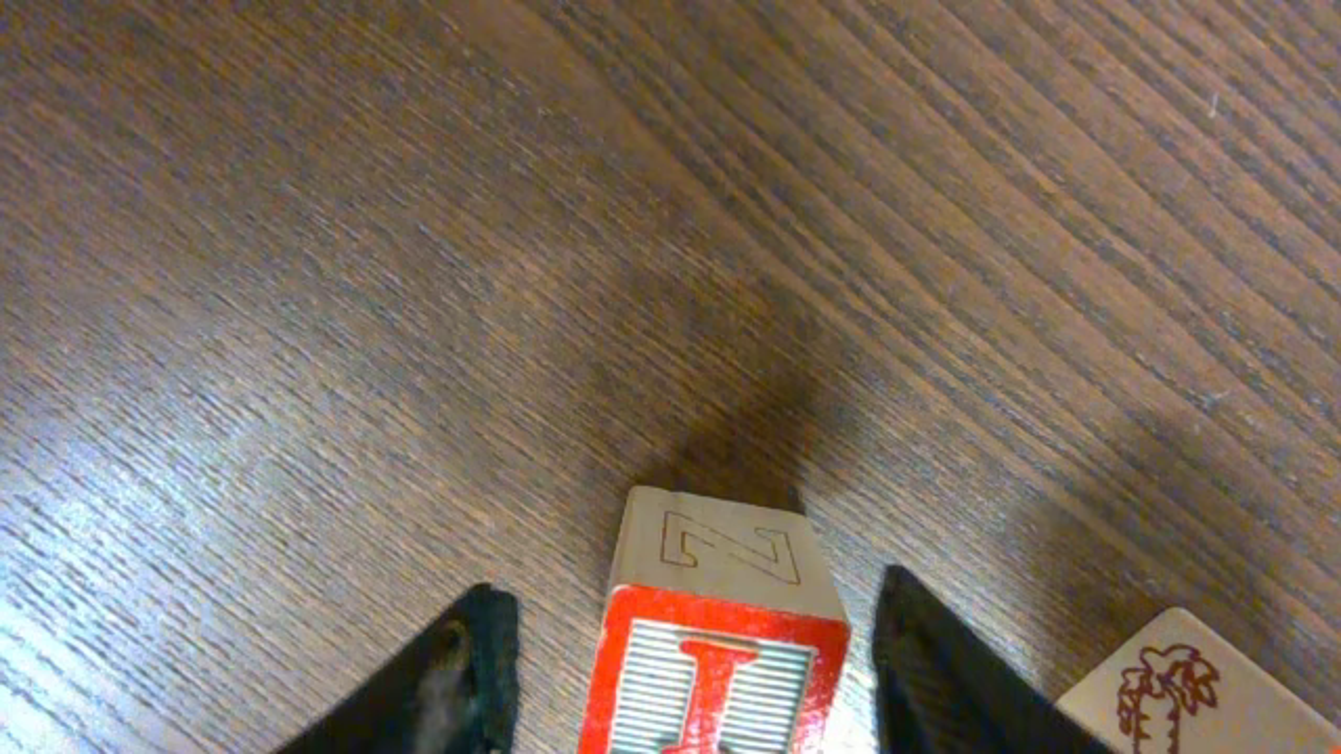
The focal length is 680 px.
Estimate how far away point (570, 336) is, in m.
0.107
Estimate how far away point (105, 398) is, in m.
0.111
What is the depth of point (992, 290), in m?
0.103
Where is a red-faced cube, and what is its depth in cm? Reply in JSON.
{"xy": [723, 637], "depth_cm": 8.2}
